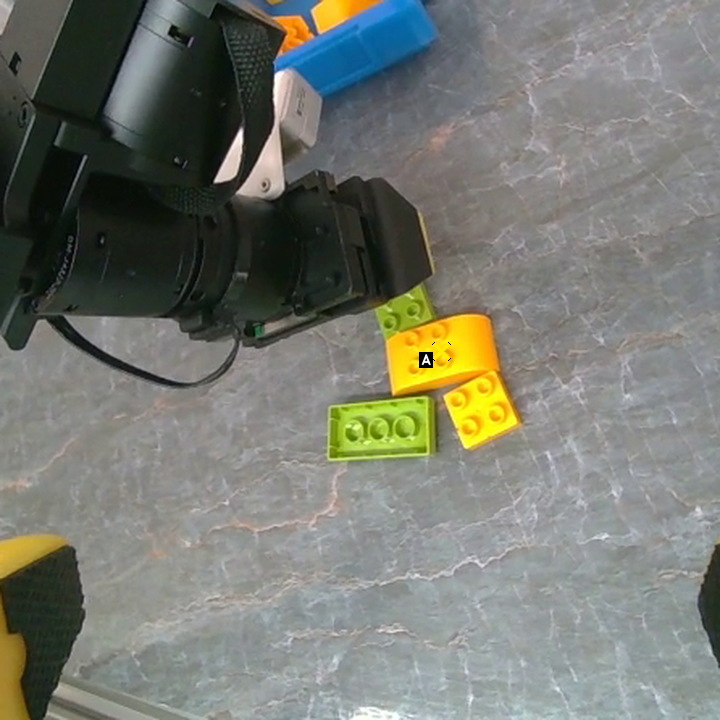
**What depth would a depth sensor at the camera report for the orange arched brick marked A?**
340 millimetres

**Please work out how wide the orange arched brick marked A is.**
35 millimetres

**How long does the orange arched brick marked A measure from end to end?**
60 millimetres

